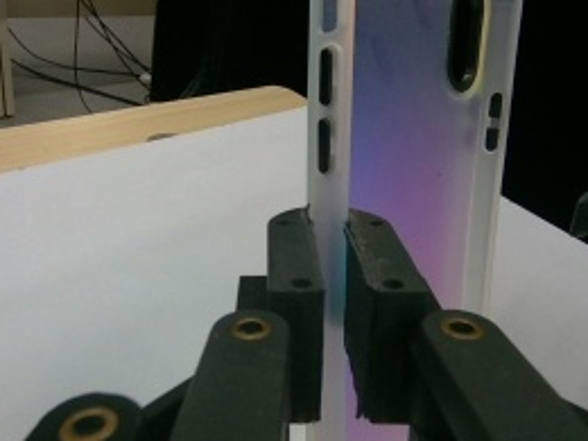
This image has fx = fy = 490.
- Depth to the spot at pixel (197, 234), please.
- 14.1 inches.
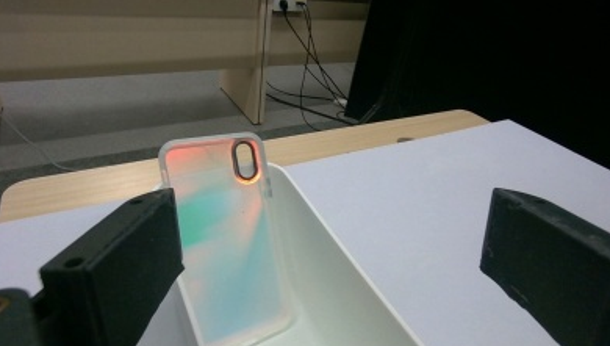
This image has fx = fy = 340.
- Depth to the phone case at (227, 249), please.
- 9.6 inches.
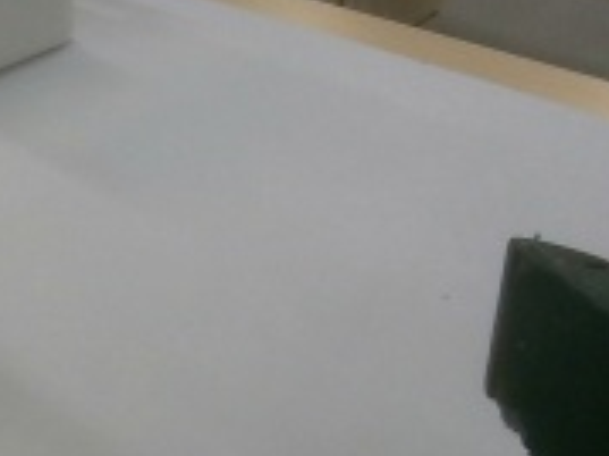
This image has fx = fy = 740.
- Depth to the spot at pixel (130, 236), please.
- 12.0 inches.
